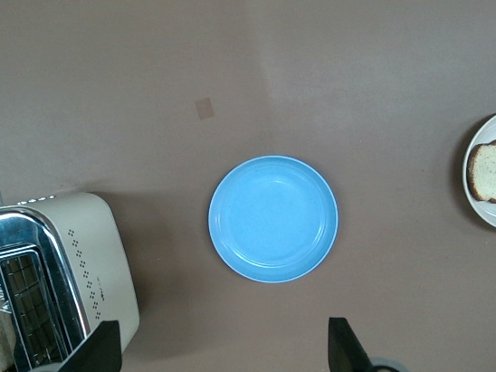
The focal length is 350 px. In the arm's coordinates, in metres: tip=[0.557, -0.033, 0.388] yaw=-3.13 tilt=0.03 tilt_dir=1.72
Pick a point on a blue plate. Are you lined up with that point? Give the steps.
Blue plate: at (273, 217)
Spot straight below the gripper: (241, 205)
Error right in the picture ≈ 0.049 m
Error up in the picture ≈ -0.021 m
Picture right, in the arm's axes = (cos(yaw), sin(yaw)) = (cos(-3.13), sin(-3.13)) = (-1.000, -0.012)
Picture up, in the arm's axes = (-sin(yaw), cos(yaw)) = (0.012, -1.000)
Move = error right × picture right + error up × picture up = 0.049 × (-1.000, -0.012) + (-0.021) × (0.012, -1.000) = (-0.049, 0.020) m
Target = tip + move = (0.557, -0.033) + (-0.049, 0.020) = (0.508, -0.013) m
Distance to move = √((-0.049)² + 0.020²) = 0.053 m
Lined up (within 0.02 m)? 0.053 ≥ 0.02, so no
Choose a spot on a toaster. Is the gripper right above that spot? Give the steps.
Toaster: at (52, 255)
Spot straight below the gripper: (241, 205)
Error right in the picture ≈ -0.203 m
Error up in the picture ≈ -0.025 m
Picture right, in the arm's axes = (cos(yaw), sin(yaw)) = (cos(-3.13), sin(-3.13)) = (-1.000, -0.012)
Picture up, in the arm's axes = (-sin(yaw), cos(yaw)) = (0.012, -1.000)
Move = error right × picture right + error up × picture up = -0.203 × (-1.000, -0.012) + (-0.025) × (0.012, -1.000) = (0.203, 0.027) m
Target = tip + move = (0.557, -0.033) + (0.203, 0.027) = (0.760, -0.006) m
Distance to move = √(0.203² + 0.027²) = 0.205 m
Lined up (within 0.02 m)? 0.205 ≥ 0.02, so no
